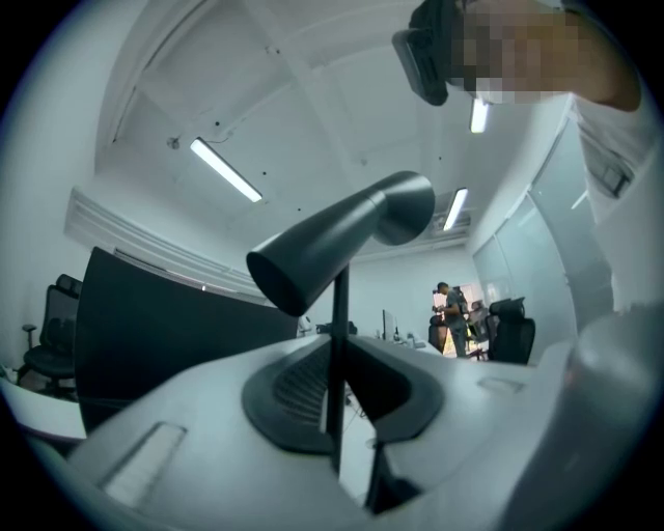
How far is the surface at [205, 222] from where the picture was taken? ~2.56 m
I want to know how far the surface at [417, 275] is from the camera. ~3.91 m
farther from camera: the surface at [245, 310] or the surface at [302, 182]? the surface at [302, 182]
